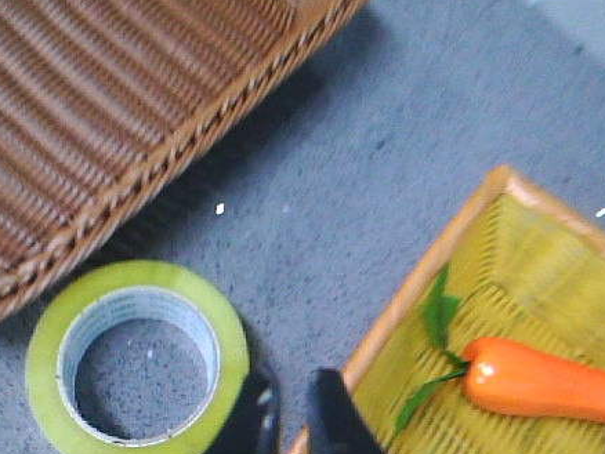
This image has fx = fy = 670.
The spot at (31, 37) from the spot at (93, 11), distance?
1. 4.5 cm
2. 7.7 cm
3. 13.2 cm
1. 4.5 cm
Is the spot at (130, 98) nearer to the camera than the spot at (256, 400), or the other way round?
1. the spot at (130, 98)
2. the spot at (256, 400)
2. the spot at (256, 400)
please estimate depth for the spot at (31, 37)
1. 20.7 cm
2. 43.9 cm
2. 43.9 cm
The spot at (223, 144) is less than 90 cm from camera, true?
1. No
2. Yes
2. Yes
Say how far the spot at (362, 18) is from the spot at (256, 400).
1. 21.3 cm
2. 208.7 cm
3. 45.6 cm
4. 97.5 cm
3. 45.6 cm
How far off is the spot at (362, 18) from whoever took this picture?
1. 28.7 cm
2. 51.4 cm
2. 51.4 cm
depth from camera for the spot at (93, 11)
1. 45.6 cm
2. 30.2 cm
1. 45.6 cm
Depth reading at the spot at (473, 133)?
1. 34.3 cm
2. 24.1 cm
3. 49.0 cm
3. 49.0 cm
